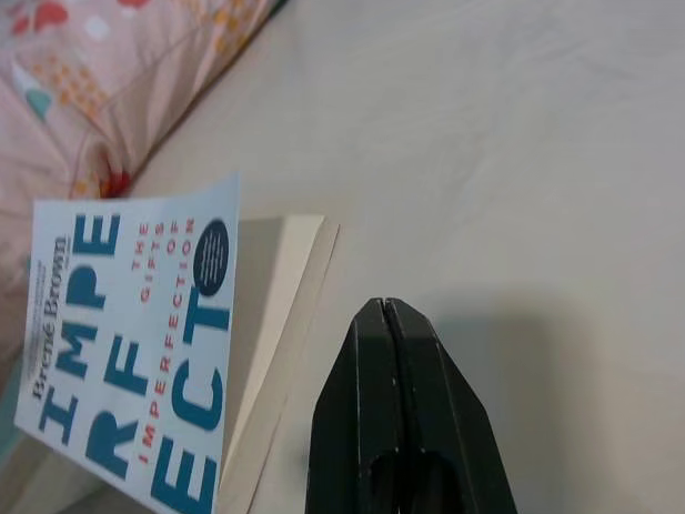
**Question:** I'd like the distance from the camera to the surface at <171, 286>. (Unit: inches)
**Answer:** 8.4

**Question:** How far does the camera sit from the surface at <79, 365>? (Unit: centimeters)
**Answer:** 24.9

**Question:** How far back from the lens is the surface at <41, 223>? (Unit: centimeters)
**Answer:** 29.0

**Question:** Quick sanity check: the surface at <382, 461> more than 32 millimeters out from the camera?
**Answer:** Yes.

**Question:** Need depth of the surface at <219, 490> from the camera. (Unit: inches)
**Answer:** 7.3

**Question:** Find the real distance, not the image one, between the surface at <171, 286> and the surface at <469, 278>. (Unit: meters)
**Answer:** 0.136

